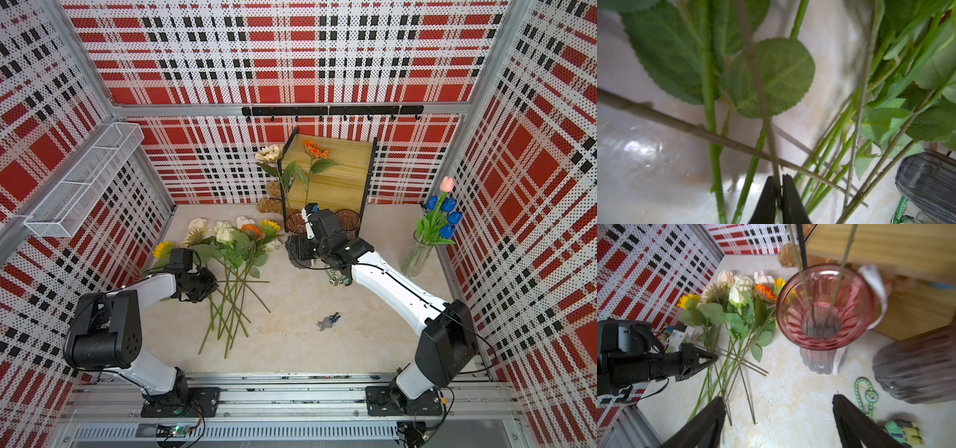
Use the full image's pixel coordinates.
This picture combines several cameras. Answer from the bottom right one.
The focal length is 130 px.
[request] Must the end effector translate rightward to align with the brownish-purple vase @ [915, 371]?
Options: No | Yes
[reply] Yes
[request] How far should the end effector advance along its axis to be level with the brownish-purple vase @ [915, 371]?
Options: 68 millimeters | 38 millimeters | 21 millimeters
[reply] 68 millimeters
